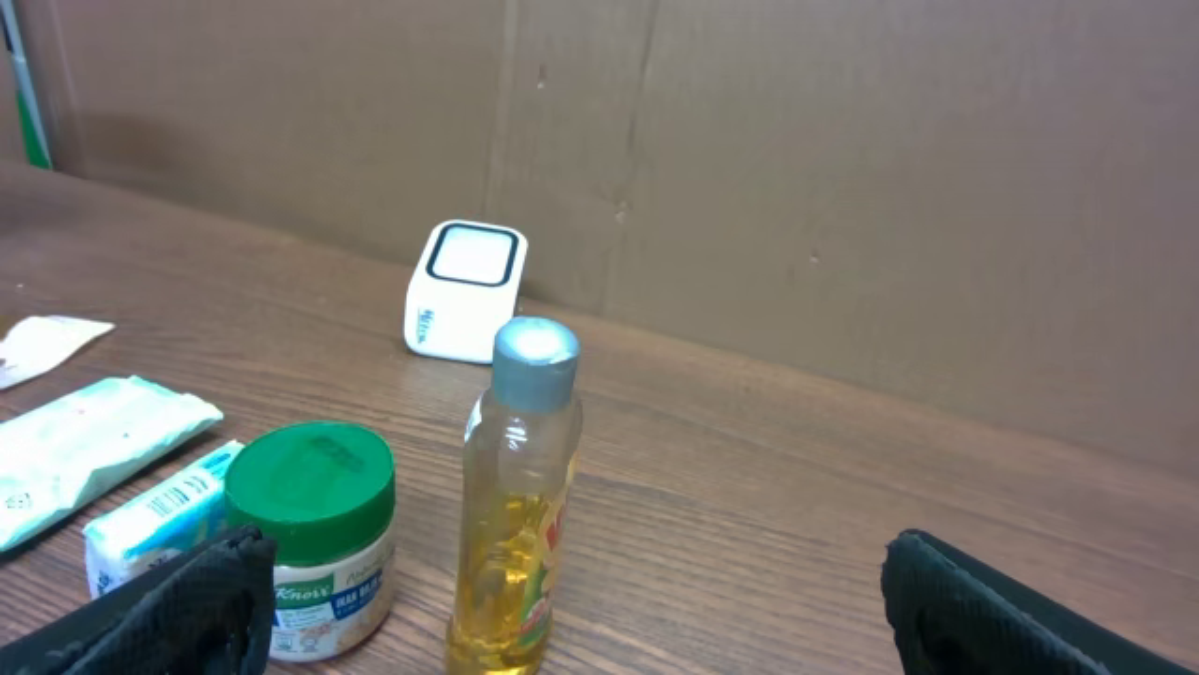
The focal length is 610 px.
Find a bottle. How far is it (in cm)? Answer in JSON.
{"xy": [527, 419], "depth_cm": 21.7}
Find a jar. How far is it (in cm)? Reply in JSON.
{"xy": [310, 480], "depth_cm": 24.6}
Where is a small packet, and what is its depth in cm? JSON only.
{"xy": [81, 441], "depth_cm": 32.7}
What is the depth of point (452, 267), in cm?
52.5
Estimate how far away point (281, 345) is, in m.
0.497
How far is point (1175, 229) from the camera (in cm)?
48.6
